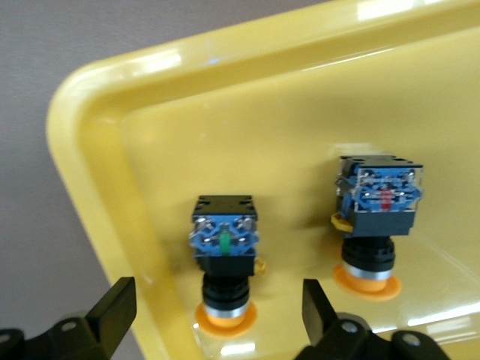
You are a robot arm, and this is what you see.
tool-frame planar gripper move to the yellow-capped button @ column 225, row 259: right by 0.2cm / up by 1.8cm
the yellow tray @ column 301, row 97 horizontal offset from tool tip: right by 4.4cm
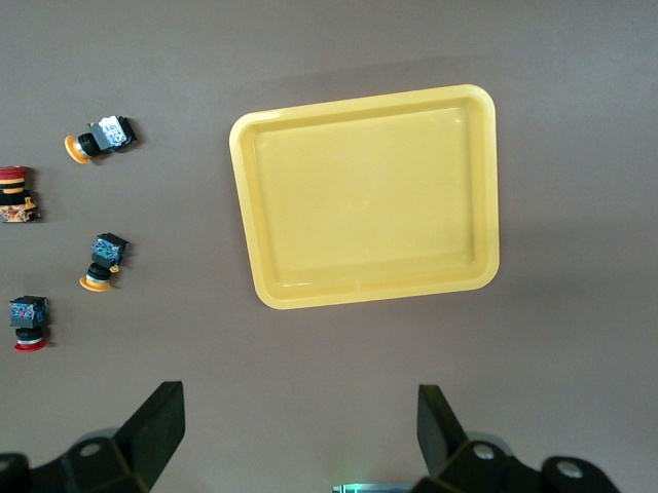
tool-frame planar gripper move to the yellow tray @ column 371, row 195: right by 6.9cm / up by 8.7cm
